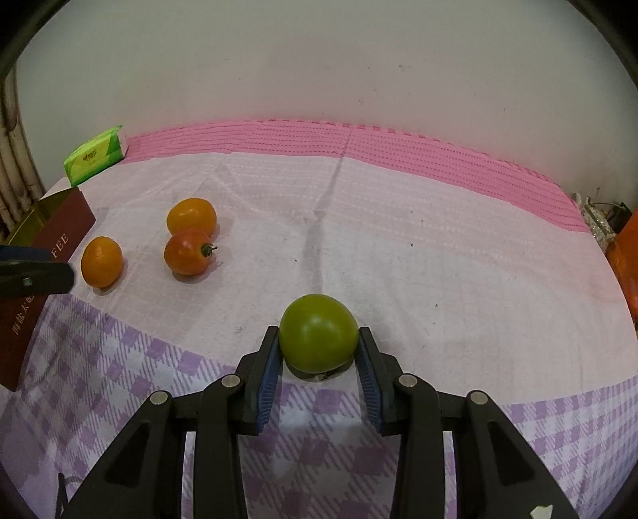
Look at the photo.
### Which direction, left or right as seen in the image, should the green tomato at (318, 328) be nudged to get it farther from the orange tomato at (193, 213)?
right

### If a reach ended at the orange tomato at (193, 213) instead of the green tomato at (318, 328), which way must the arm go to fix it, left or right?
right

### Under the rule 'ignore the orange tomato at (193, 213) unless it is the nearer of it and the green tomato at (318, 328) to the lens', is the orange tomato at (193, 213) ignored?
yes

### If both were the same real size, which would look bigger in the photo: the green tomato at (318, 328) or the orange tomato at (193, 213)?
the green tomato

